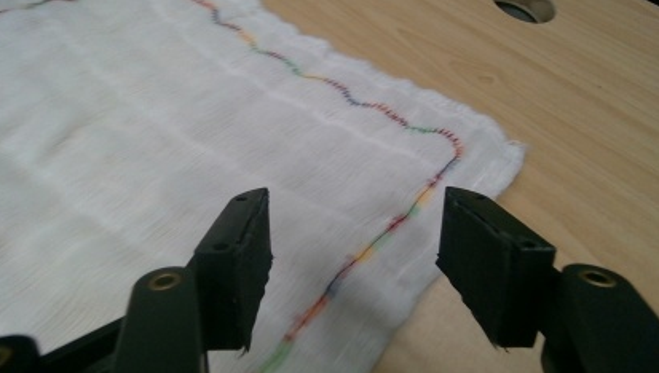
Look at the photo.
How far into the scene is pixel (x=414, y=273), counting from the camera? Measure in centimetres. approximately 14.5 cm
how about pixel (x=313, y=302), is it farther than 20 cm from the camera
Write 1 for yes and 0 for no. 0
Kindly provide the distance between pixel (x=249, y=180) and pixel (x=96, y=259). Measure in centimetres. approximately 6.6 cm
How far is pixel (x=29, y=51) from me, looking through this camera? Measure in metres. approximately 0.173 m
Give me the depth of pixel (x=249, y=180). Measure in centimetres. approximately 15.5 cm
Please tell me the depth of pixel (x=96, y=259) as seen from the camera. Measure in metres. approximately 0.131 m
